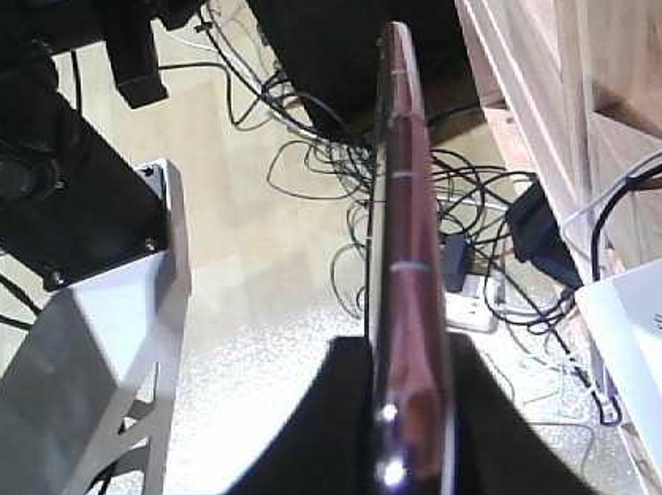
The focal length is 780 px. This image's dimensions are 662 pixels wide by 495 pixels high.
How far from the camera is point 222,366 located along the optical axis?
1.392m

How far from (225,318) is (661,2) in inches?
44.23

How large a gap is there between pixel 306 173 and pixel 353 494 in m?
1.494

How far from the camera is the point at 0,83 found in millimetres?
407

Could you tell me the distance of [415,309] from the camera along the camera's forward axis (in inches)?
4.02

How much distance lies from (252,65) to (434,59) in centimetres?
47.3

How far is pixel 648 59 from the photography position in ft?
1.481

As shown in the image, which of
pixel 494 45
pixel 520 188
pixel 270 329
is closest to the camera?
pixel 494 45

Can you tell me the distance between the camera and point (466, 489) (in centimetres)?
7.7

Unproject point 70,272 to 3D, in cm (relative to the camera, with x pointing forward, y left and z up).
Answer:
(47.0, 14.9, -1.4)

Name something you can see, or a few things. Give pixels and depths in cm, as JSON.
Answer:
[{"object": "phone", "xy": [403, 207], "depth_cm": 12.1}]

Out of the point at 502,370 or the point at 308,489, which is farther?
the point at 502,370

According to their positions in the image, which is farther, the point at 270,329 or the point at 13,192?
the point at 270,329

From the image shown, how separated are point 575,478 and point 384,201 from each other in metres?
0.056

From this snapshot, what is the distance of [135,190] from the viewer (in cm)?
49.9

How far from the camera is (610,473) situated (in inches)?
43.28

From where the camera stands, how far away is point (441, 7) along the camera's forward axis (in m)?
1.398

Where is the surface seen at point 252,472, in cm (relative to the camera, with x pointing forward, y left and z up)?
(8.1, 0.8, -2.2)
